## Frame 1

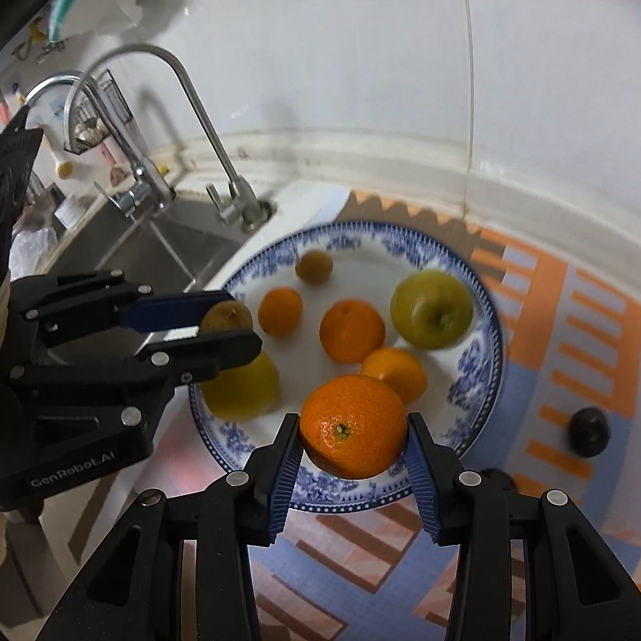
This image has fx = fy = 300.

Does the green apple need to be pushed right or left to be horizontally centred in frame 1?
left
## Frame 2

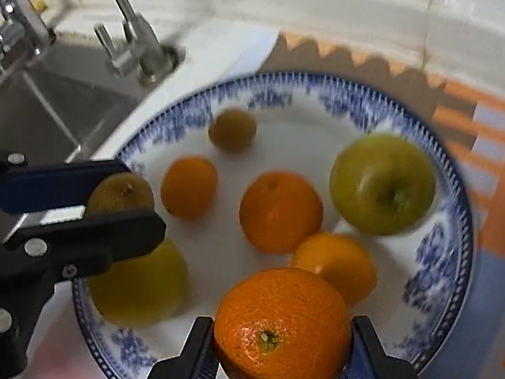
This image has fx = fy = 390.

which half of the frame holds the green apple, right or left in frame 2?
right
